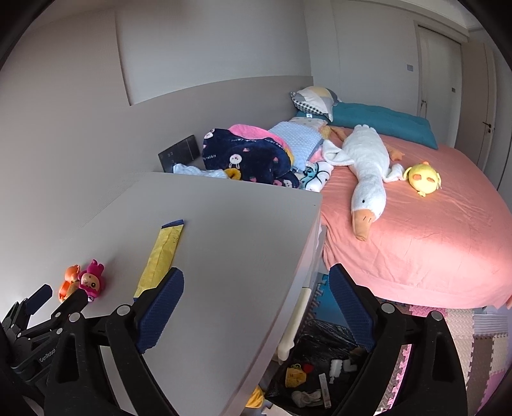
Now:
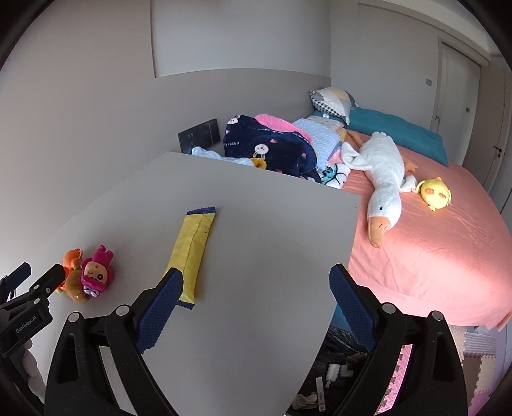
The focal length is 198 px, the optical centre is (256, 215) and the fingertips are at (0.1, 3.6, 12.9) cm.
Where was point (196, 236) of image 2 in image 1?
[165, 246]
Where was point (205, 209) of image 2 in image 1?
[175, 222]
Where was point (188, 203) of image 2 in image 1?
[164, 217]
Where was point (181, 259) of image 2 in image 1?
[152, 265]
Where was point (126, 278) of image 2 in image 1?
[114, 285]
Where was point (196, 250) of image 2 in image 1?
[165, 257]
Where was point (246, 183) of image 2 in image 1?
[213, 195]
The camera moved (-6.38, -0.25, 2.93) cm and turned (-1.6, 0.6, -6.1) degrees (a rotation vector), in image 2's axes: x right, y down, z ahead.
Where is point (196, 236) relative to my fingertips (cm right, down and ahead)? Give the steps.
In image 1: (165, 246)
Lens distortion: too large to triangulate
Estimated depth: about 22.9 cm
Right of the camera: about -7.2 cm
Down from the camera: about 2.6 cm
Offset = (right, down, depth) - fingertips = (-7.2, 2.6, 22.9) - (0.1, 3.6, 12.9) = (-7.3, -1.0, 10.0) cm
Between the fingers? no
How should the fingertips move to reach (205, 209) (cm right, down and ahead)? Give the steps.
In image 1: (175, 222)
Lens distortion: too large to triangulate
Estimated depth: about 27.7 cm
Right of the camera: about -7.3 cm
Down from the camera: about -0.9 cm
Offset = (right, down, depth) - fingertips = (-7.3, -0.9, 27.7) - (0.1, 3.6, 12.9) = (-7.4, -4.5, 14.8) cm
Between the fingers? no
